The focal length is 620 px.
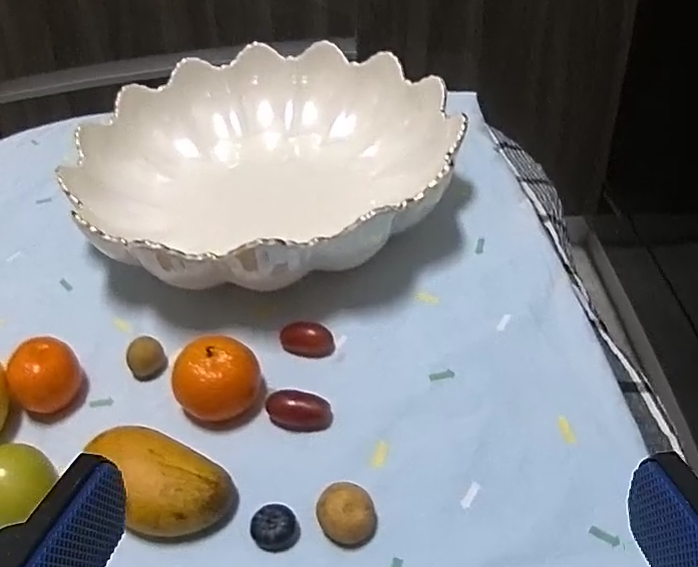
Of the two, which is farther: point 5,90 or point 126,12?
point 5,90

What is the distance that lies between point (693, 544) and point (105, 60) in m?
0.912

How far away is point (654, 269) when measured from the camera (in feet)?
2.666

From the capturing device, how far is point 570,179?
994mm

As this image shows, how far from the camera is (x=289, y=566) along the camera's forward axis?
0.840 feet

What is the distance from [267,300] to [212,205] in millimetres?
110

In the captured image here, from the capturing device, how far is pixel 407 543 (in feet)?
0.859

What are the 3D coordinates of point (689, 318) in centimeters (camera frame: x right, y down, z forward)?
(44.4, 4.6, 72.1)

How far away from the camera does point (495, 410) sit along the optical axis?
311mm

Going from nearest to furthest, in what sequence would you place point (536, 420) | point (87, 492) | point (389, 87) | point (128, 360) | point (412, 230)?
point (87, 492), point (536, 420), point (128, 360), point (412, 230), point (389, 87)

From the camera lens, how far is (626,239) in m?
0.889

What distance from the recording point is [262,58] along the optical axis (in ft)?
1.689

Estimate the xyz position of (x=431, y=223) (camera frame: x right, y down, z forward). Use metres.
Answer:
(0.057, -0.041, 0.425)

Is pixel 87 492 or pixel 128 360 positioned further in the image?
pixel 128 360

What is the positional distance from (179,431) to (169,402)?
0.021 m

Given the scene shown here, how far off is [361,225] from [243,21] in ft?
1.933

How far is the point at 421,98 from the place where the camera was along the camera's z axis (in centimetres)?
45.6

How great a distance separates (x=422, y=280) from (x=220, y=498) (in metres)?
0.188

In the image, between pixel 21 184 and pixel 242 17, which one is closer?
pixel 21 184

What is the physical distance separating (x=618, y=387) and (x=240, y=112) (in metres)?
0.375

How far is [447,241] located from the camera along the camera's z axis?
41.0cm

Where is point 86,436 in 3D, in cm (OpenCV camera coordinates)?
(-14.5, 8.4, 31.3)

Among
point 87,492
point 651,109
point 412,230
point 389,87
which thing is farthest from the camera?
point 651,109
